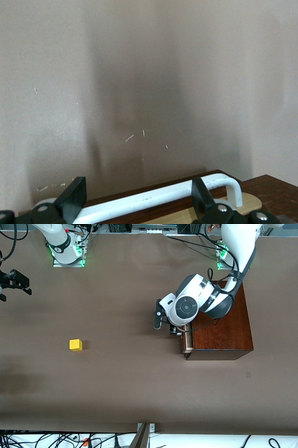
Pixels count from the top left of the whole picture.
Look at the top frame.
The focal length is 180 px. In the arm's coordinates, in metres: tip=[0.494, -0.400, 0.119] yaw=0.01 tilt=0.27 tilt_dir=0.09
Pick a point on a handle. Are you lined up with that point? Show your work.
Handle: pixel (154, 198)
Spot straight below the gripper: (122, 147)
Error right in the picture ≈ 0.011 m
Error up in the picture ≈ -0.010 m
Picture right, in the arm's axes = (cos(yaw), sin(yaw)) = (cos(0.01), sin(0.01)) = (1.000, 0.010)
Picture up, in the arm's axes = (-sin(yaw), cos(yaw)) = (-0.010, 1.000)
Move = error right × picture right + error up × picture up = 0.011 × (1.000, 0.010) + (-0.010) × (-0.010, 1.000) = (0.011, -0.010) m
Target = tip + move = (0.494, -0.400) + (0.011, -0.010) = (0.505, -0.410) m
Length of the move = √(0.011² + (-0.010)²) = 0.015 m
Lined up (within 0.02 m)? 0.015 < 0.02, so yes
